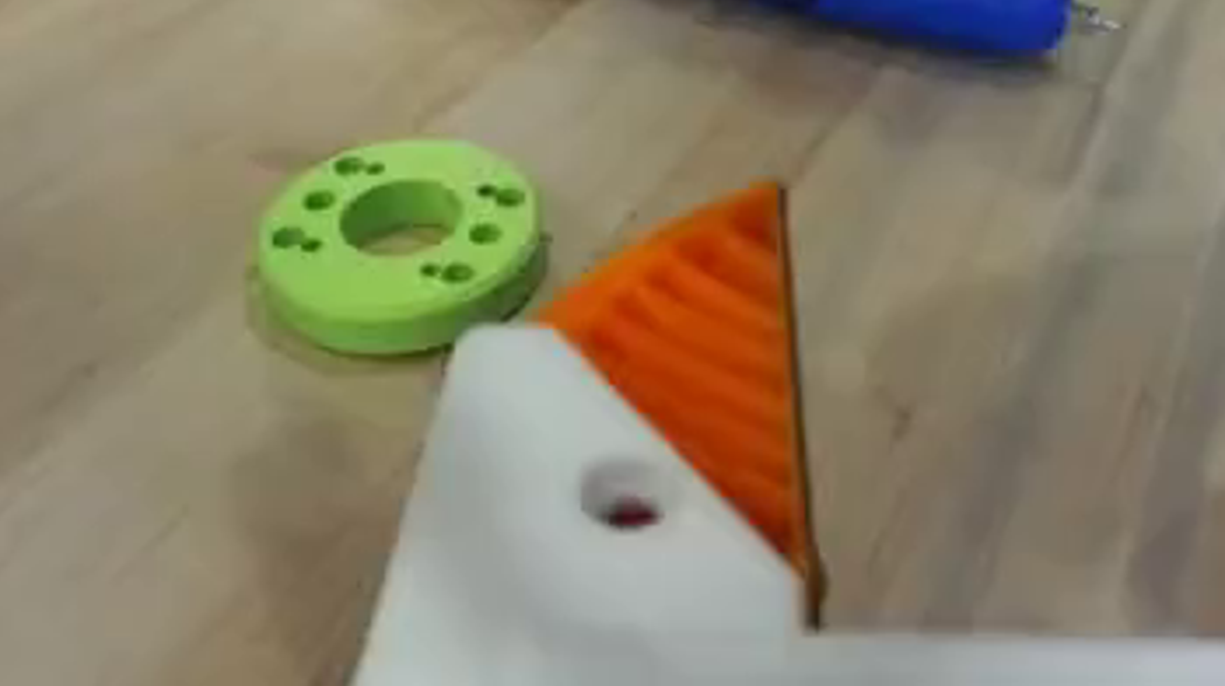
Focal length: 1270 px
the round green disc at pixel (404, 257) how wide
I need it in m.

approximately 0.084 m

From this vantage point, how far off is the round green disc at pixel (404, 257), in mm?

approximately 391 mm

